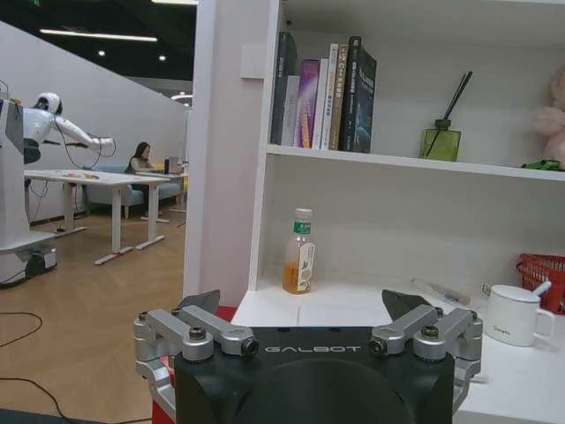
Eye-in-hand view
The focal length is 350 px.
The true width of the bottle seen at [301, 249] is 67 mm.
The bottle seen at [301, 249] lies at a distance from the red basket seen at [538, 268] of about 595 mm.
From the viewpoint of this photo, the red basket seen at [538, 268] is 851 mm away.
